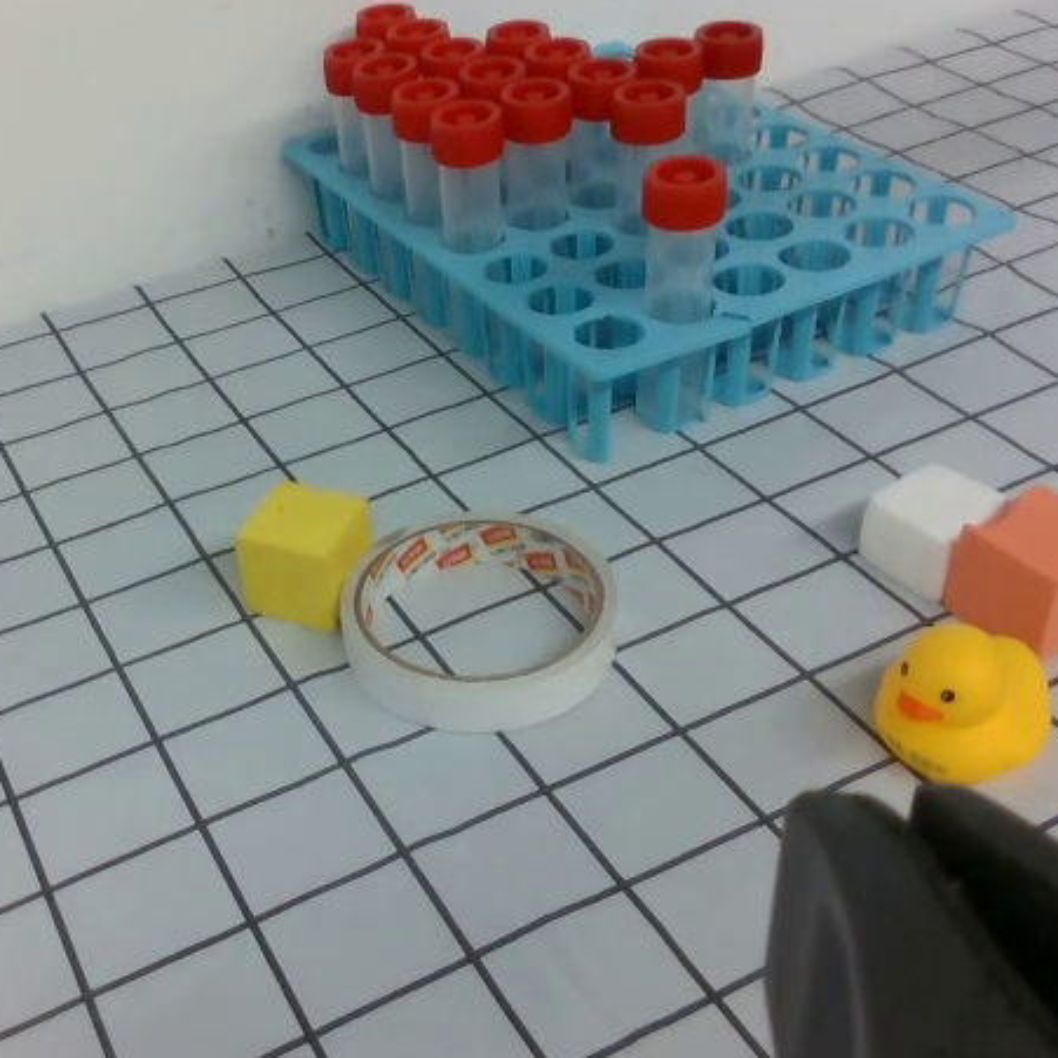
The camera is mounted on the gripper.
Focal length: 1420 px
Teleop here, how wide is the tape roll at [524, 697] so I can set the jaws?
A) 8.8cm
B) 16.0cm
A) 8.8cm
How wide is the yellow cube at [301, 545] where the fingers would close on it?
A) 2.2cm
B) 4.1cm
B) 4.1cm
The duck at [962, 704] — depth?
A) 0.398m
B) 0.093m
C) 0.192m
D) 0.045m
A) 0.398m
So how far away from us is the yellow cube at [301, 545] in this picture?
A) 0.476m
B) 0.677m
A) 0.476m
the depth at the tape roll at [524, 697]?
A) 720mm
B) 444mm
B) 444mm
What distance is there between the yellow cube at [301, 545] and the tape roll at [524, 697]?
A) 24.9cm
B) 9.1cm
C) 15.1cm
B) 9.1cm
